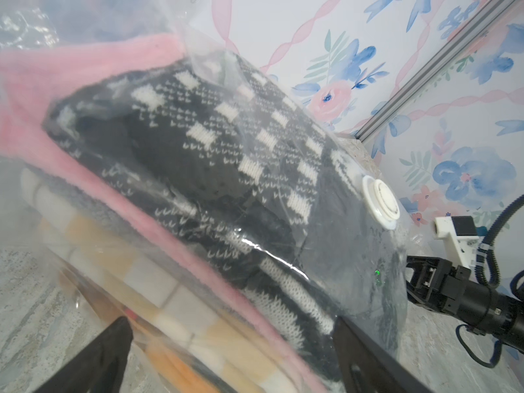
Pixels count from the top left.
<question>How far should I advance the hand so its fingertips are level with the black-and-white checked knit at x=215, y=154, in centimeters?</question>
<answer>approximately 7.6 cm</answer>
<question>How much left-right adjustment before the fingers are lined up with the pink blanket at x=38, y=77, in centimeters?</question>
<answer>11.8 cm to the left</answer>
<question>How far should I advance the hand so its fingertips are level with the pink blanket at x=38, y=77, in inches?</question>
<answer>approximately 3.5 in</answer>
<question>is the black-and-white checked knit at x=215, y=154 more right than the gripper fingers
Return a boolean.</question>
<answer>false</answer>
